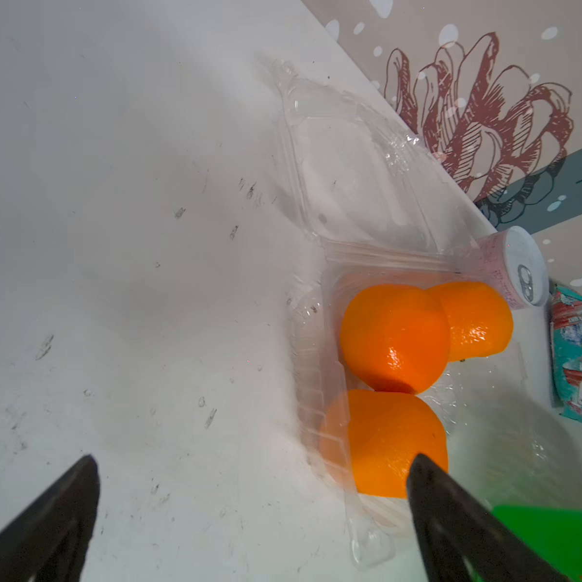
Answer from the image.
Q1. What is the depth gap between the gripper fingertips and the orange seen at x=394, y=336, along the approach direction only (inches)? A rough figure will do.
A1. 4

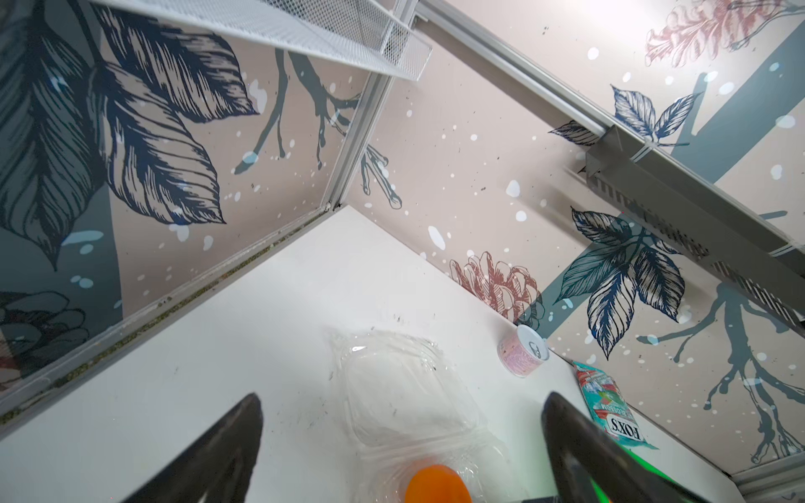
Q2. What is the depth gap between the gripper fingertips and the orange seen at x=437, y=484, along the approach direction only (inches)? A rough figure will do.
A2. 4

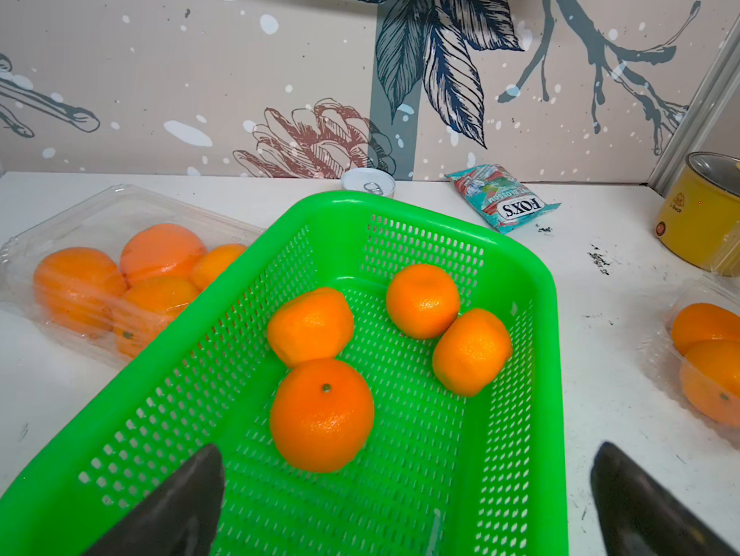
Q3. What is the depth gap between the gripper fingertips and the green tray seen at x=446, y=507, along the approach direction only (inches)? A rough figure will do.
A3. 4

